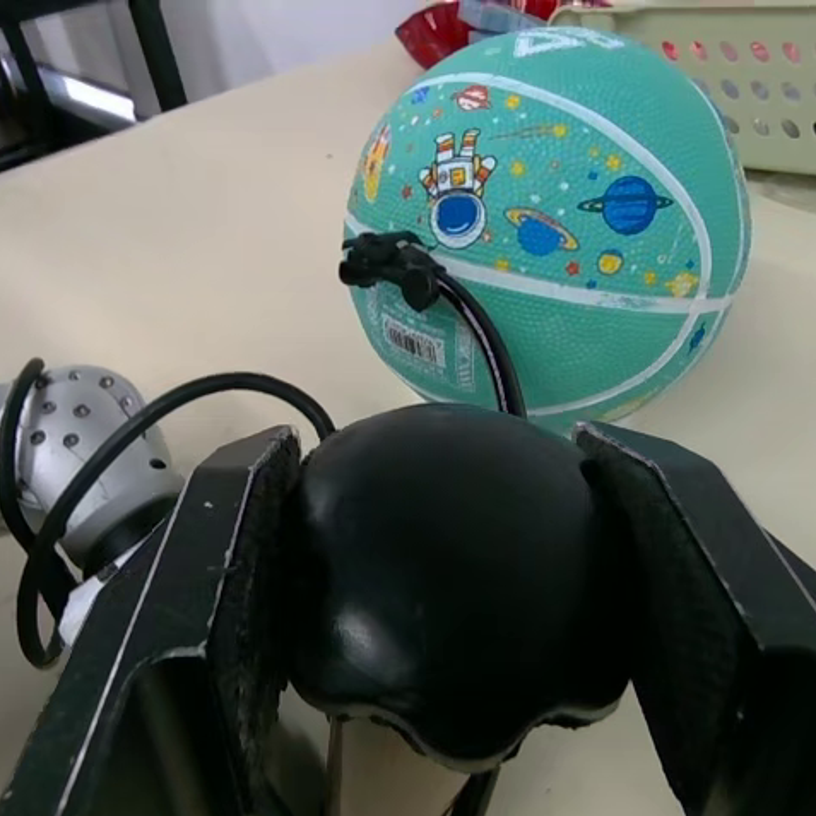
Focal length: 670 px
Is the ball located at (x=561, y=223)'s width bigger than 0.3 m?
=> No
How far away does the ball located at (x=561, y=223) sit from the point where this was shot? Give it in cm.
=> 20.2 cm.
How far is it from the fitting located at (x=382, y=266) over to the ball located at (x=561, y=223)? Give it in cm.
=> Straight line: 5.6 cm.
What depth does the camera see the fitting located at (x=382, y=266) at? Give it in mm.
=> Roughly 209 mm.
